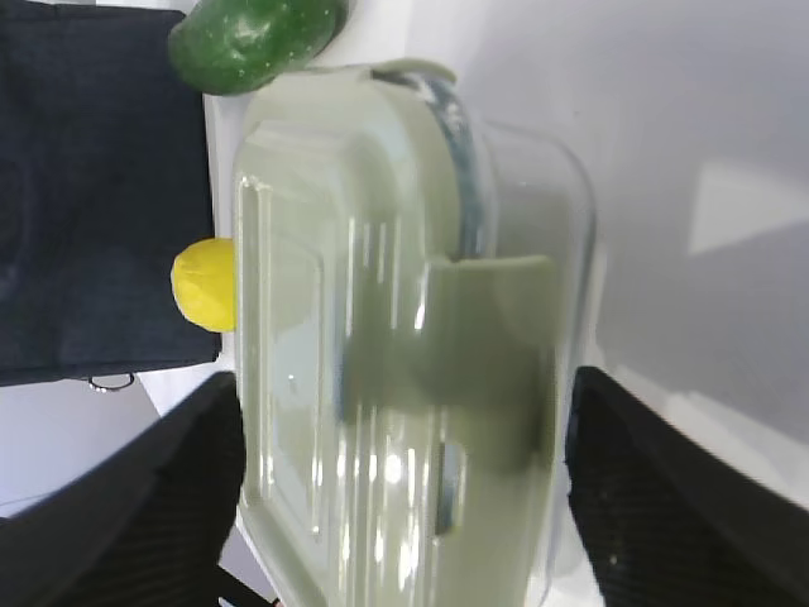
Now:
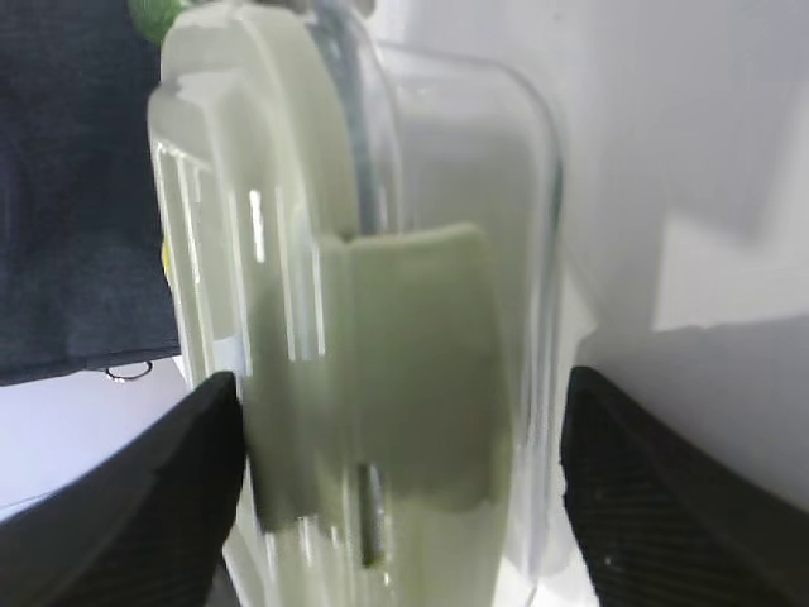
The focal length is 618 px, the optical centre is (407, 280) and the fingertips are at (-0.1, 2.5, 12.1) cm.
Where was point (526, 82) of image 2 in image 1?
[572, 155]
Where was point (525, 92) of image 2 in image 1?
[570, 162]
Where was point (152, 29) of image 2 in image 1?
[194, 71]
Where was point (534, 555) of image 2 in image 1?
[545, 560]
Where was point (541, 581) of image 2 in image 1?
[554, 582]
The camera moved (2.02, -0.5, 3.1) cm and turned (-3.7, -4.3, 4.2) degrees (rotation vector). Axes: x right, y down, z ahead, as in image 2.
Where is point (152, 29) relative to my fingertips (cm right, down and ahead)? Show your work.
In image 1: (194, 71)
Lens distortion: small
With the camera's turn undone = (194, 71) rotated by (3.7, 4.3, -4.2) degrees = (224, 46)
Parallax in x = 224 - 152 = 72 px
Pixels from centre = 224 - 407 = -183 px
Depth = (focal length * move right - pixels from centre * move ahead) / parallax = (618 * 2.02 - (-183) * 3.1) / 72 = (1248.36 - (-567.3)) / 72 = 1815.66 / 72 = 25.2 cm
Right of the camera ≈ -10.3 cm
Down from the camera ≈ -10.2 cm
Offset = (right, down, depth) - fingertips = (-10.3, -10.2, 25.2) - (-0.1, 2.5, 12.1) = (-10.2, -12.7, 13.1) cm
Between the fingers? no
